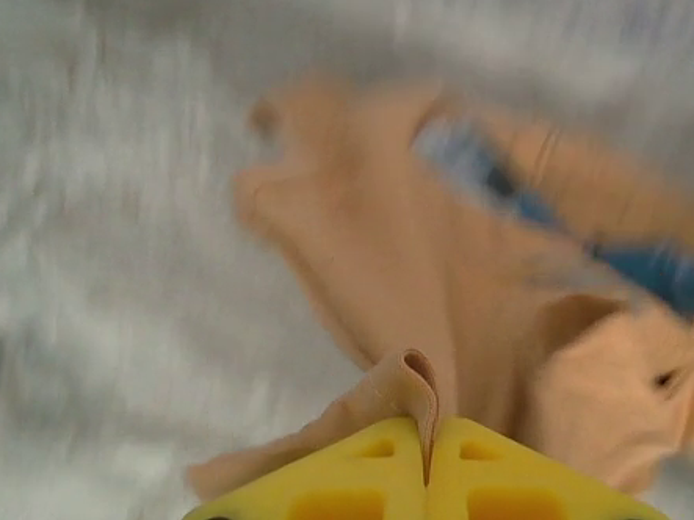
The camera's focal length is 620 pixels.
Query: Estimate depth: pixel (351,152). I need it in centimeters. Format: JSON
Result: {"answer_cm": 48.0}
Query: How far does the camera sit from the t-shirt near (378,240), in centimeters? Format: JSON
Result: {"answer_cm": 44.9}
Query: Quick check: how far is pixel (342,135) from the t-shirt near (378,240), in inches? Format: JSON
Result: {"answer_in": 3.8}
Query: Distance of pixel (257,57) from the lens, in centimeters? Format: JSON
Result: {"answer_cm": 50.8}
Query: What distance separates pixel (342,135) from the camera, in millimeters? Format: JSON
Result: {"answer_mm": 486}
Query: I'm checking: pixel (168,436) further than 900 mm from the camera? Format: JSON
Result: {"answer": false}
